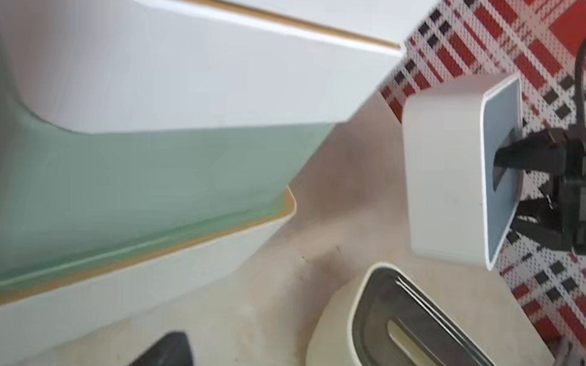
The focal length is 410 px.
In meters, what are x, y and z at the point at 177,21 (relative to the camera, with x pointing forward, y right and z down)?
(0.136, -0.035, -0.048)

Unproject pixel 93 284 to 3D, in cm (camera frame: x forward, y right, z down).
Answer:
(25.3, -9.9, 4.7)

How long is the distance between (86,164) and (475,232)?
22.6cm

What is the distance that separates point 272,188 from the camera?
30.0 cm

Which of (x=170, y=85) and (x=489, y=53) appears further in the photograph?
(x=489, y=53)

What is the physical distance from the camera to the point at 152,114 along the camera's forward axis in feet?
0.56

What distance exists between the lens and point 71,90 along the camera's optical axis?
15.1 centimetres

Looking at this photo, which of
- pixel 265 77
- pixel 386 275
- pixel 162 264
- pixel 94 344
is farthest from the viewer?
pixel 386 275

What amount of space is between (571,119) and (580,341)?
1.146ft

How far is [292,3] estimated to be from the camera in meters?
0.16

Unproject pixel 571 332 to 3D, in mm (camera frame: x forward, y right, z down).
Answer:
(642, 466, 240)

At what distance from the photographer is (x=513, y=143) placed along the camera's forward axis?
0.33 metres

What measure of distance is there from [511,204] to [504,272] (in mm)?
435

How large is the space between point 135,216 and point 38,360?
0.13 m

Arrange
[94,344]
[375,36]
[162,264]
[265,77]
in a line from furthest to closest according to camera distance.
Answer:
[94,344]
[162,264]
[375,36]
[265,77]

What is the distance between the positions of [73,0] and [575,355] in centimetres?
79.2

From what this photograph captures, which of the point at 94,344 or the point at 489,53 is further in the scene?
the point at 489,53

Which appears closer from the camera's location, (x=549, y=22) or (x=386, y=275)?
(x=386, y=275)

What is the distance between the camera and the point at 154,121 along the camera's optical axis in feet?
0.57

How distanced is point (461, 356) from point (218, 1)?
38.5 centimetres

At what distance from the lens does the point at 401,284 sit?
1.327 ft

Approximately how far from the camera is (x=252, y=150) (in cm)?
23.8

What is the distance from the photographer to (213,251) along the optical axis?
0.31 m
